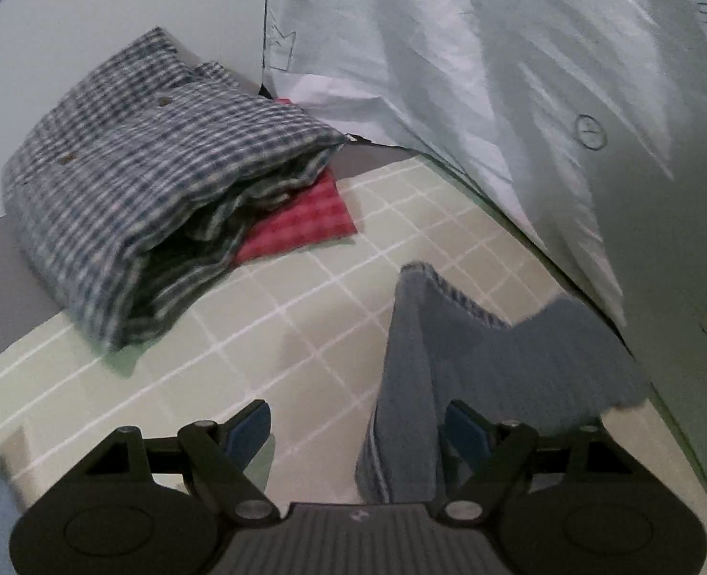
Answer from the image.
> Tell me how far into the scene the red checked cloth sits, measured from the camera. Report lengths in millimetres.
252 millimetres
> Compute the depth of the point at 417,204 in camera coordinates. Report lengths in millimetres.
323 millimetres
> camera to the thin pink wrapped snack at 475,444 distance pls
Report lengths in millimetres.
no thin pink wrapped snack in view
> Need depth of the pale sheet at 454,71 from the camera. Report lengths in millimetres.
280 millimetres
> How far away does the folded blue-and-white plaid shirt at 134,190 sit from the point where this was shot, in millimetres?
169 millimetres
